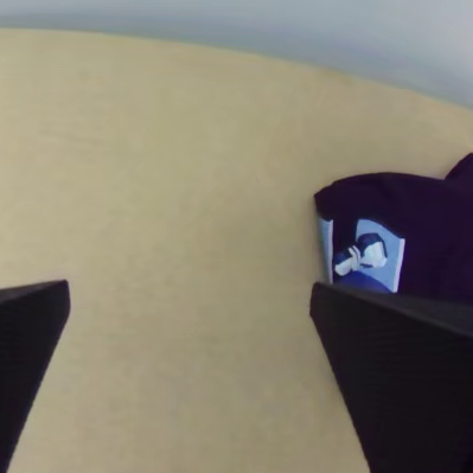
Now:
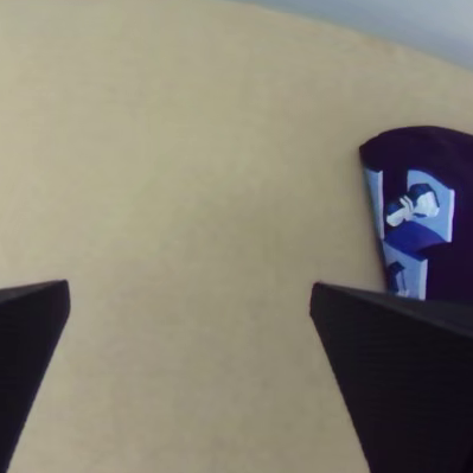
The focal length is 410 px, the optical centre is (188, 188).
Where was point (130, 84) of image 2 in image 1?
[89, 133]
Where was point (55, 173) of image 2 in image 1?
[20, 221]
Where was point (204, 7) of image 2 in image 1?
[161, 52]
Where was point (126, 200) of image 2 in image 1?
[86, 246]
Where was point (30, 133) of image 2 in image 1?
out of view
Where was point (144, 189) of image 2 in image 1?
[102, 234]
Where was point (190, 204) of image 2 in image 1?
[146, 247]
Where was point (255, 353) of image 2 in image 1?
[212, 385]
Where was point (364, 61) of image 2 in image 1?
[319, 96]
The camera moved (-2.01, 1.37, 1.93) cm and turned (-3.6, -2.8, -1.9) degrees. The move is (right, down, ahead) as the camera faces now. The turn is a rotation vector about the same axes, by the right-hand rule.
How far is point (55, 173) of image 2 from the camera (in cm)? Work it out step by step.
Same point in image 1: (20, 221)
Lens distortion: too large to triangulate
Depth by eye ~ 29.8 cm
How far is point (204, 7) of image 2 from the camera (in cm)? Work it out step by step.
Same point in image 1: (161, 52)
Lens distortion: too large to triangulate
Depth by eye ~ 39.5 cm
